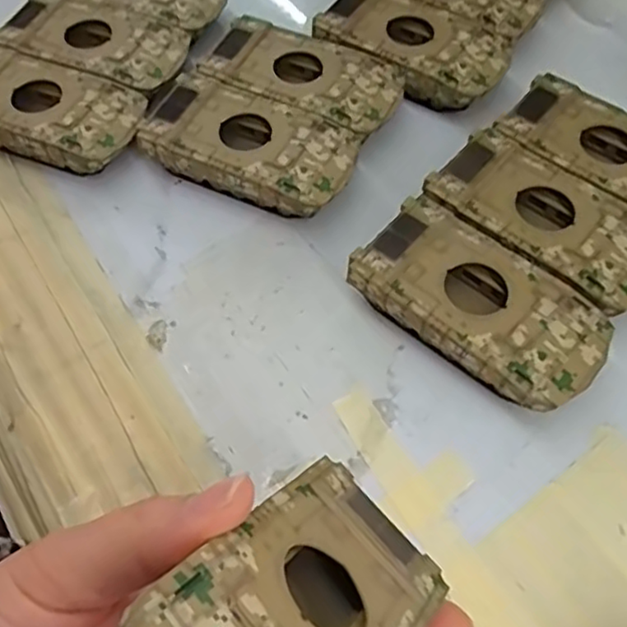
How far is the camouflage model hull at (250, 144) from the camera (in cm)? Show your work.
Opposite edges: (154, 111), (347, 182)
True size ≈ 9.8 cm
Size in the image = sqrt((347 - 154)^2 + (182 - 111)^2) = 206 px
Focal length ≈ 660 px
Depth = focal length * true size / size in the image = 660 * 9.8 / 206 = 31.4 cm
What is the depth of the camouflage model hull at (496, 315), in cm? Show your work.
Opposite edges: (380, 232), (593, 381)
True size ≈ 10.5 cm
Size in the image = sqrt((593 - 380)^2 + (381 - 232)^2) = 260 px
Depth = focal length * true size / size in the image = 660 * 10.5 / 260 = 26.7 cm
